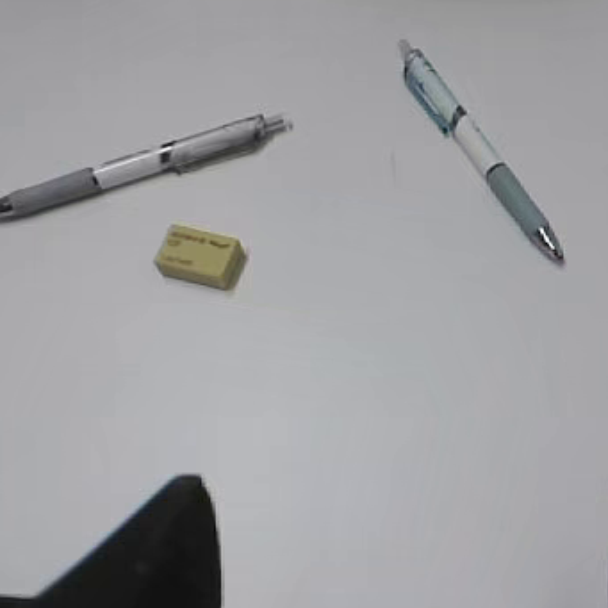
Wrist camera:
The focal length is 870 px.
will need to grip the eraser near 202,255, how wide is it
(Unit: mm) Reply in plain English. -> The eraser near 202,255 measures 24 millimeters across.
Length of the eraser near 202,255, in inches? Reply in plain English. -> The overall length of the eraser near 202,255 works out to 1.4 inches.
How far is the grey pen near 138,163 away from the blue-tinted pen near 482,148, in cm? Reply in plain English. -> The grey pen near 138,163 and the blue-tinted pen near 482,148 are 16.0 centimeters apart.
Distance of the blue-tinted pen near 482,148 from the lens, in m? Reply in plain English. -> From the lens, the blue-tinted pen near 482,148 is about 0.408 meters away.
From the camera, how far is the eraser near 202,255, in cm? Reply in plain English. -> The camera is separated from the eraser near 202,255 by 38.3 centimeters.
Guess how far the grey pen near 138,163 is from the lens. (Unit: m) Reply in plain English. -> From where the picture was taken, the grey pen near 138,163 is about 0.408 meters away.
